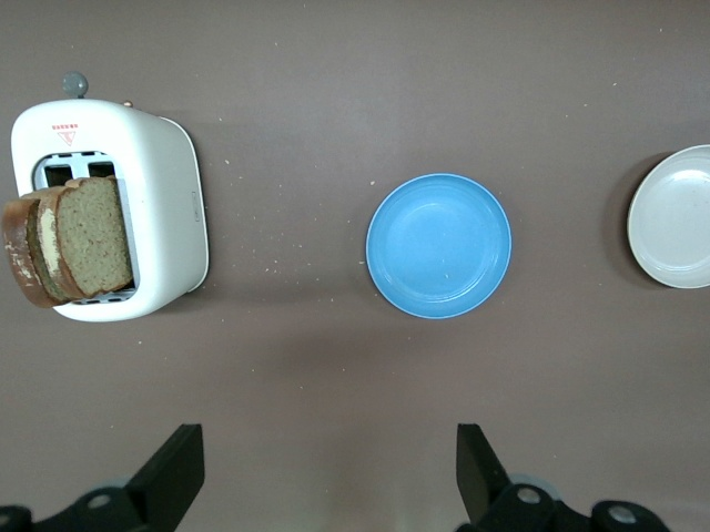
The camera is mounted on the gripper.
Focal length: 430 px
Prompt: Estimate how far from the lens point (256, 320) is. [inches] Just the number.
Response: 24.3

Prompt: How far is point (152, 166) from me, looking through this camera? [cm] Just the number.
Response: 43.5

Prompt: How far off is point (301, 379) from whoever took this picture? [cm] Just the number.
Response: 63.7

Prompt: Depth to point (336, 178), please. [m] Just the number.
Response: 0.583

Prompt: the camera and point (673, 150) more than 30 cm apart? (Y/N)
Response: Y.

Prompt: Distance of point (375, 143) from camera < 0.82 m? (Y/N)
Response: Y.

